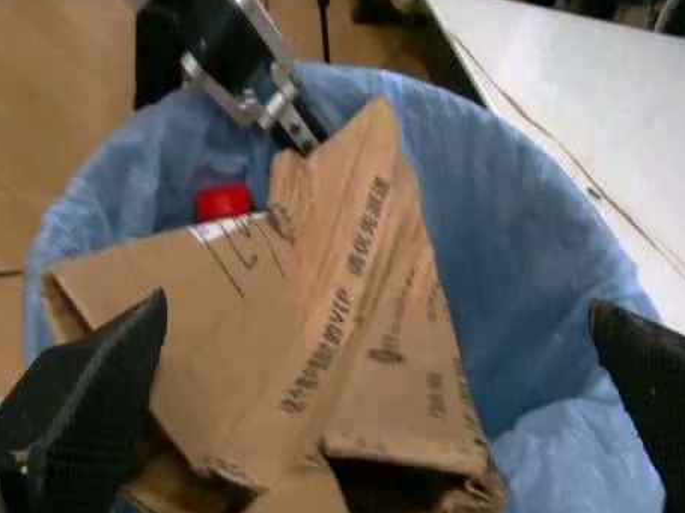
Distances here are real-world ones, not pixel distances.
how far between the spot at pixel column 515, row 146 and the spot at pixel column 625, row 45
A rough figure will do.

Roughly 412 millimeters.

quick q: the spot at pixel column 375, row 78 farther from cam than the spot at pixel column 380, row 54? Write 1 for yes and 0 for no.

0

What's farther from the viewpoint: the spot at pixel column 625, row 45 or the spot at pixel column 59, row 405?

The spot at pixel column 625, row 45.

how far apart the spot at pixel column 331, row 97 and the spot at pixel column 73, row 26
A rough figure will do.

Roughly 1815 millimeters.

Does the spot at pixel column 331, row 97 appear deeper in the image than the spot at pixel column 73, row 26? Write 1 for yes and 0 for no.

0

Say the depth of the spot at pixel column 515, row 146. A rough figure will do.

Roughly 245 millimeters.

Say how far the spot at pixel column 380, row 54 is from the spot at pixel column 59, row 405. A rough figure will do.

Roughly 2183 millimeters.

